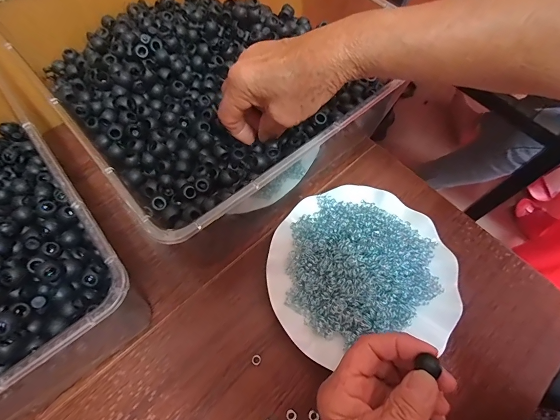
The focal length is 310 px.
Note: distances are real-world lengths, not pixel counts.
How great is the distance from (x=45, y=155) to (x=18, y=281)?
0.094 metres

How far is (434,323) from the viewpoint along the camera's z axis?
0.292 meters

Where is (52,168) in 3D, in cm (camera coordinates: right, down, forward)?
(-14.9, -2.7, 20.6)

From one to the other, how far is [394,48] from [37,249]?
0.296 m

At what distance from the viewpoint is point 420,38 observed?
19.6 centimetres

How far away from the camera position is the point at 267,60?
0.742ft

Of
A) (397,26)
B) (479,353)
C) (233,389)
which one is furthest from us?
(479,353)

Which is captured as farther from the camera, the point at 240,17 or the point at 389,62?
the point at 240,17

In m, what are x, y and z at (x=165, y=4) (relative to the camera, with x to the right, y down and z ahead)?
(-0.123, -0.221, 0.340)

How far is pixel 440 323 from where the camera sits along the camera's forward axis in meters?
0.292

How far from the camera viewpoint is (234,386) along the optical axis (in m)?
0.276

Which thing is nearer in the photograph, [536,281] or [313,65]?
[313,65]

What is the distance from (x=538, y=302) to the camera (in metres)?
0.326

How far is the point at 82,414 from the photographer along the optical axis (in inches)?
10.60

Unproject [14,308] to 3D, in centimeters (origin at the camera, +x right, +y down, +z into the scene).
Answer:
(-18.1, 6.7, 21.5)

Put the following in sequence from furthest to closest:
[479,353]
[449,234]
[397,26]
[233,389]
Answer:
[449,234], [479,353], [233,389], [397,26]

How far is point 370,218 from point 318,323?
12.4 cm

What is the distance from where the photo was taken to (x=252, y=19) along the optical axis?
13.16 inches

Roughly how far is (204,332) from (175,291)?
5.0 centimetres

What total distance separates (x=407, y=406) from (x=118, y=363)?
0.801ft

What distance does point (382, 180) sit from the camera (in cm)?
38.5

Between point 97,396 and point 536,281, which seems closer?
point 97,396

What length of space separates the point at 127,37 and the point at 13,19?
0.101 meters
